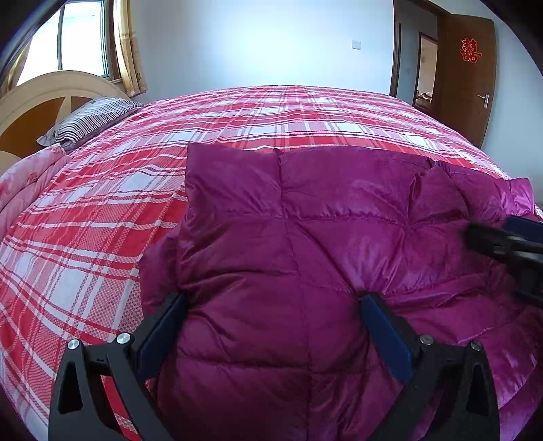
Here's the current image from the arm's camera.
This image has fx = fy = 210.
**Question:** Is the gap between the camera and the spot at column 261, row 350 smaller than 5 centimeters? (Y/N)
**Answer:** N

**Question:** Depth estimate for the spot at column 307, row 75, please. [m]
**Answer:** approximately 1.555 meters

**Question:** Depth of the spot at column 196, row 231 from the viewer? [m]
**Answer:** approximately 0.127 meters

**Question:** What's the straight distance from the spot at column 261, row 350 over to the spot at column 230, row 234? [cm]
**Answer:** approximately 6.9 centimeters

